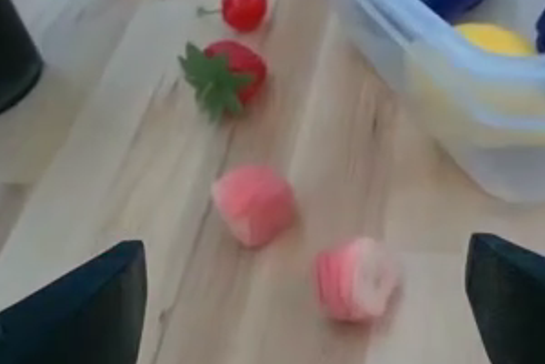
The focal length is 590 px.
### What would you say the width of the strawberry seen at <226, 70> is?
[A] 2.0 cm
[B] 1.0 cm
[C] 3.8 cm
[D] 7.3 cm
C

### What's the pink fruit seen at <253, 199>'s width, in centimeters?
2.8 cm.

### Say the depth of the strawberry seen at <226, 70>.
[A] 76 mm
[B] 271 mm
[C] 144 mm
B

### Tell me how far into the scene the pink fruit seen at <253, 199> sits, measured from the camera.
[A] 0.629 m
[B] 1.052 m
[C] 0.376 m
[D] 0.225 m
D

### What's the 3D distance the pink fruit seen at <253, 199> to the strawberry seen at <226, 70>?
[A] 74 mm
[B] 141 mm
A

